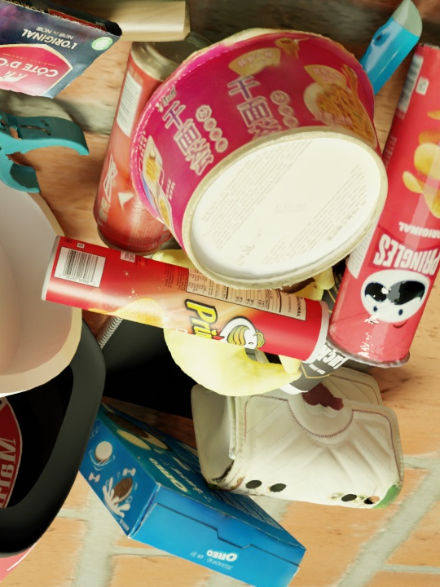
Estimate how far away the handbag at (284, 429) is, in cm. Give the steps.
Edge pixels: (195, 437), (400, 437)
Physical span across the view ≈ 20.5 cm
Apparent span = 400 − 195 = 205 px
Focal length ≈ 750 px
Depth = focal length × physical span / apparent span = 750 × 20.5 / 205 = 75.0 cm
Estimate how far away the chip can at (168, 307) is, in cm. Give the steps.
Edge pixels: (47, 267), (326, 334)
Physical span across the view ≈ 22.2 cm
Apparent span = √((326 − 47)² + (334 − 267)²) = 287 px
Depth = focal length × physical span / apparent span = 750 × 22.2 / 287 = 58.0 cm
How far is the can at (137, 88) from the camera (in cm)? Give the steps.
Edge pixels: (166, 42), (127, 251)
Physical span across the view ≈ 15.4 cm
Apparent span = √((166 − 127)² + (251 − 42)²) = 213 px
Depth = focal length × physical span / apparent span = 750 × 15.4 / 213 = 54.2 cm
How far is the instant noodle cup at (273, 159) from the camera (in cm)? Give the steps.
Edge pixels: (259, 29), (259, 287)
Physical span across the view ≈ 17.2 cm
Apparent span = 287 − 29 = 258 px
Depth = focal length × physical span / apparent span = 750 × 17.2 / 258 = 50.0 cm
